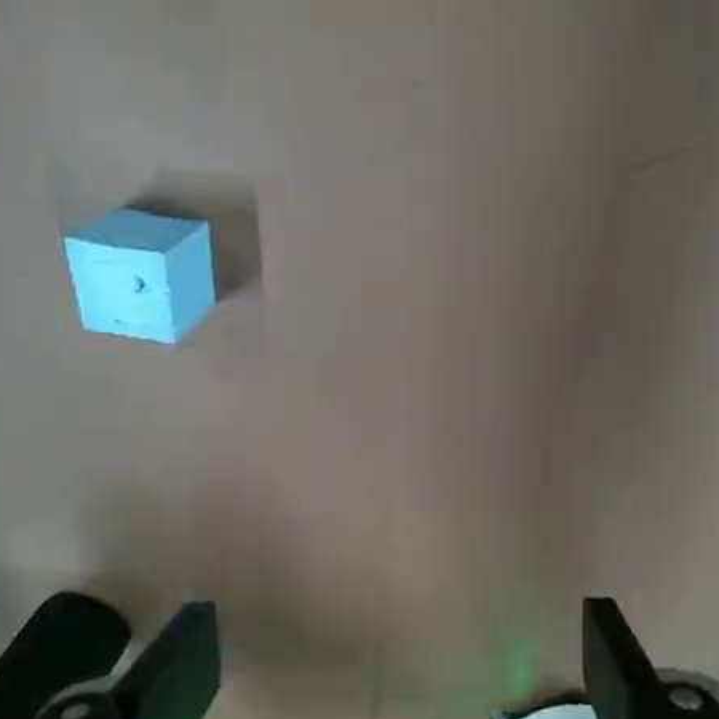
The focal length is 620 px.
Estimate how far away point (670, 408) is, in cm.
42.1
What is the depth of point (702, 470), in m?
0.446
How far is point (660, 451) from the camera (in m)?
0.442
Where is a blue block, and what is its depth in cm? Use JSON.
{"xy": [141, 267], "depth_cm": 35.7}
